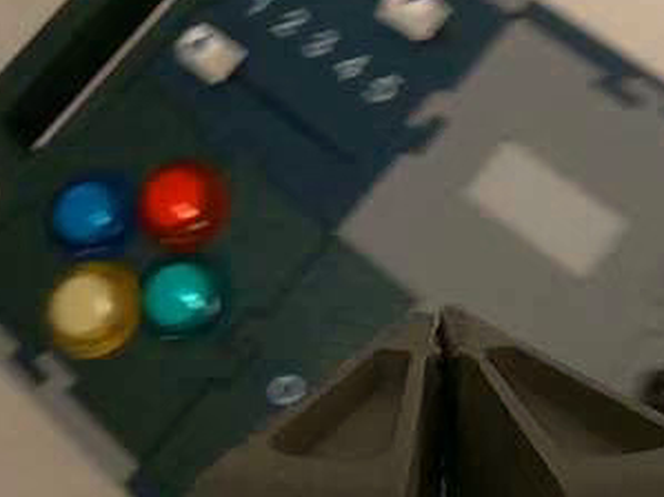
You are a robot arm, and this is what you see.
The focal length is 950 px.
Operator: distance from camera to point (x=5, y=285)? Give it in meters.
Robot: 0.343
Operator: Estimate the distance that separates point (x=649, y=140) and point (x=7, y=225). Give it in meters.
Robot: 0.227
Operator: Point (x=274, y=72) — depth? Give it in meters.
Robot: 0.338
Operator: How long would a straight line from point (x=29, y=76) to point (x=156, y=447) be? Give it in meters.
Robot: 0.149
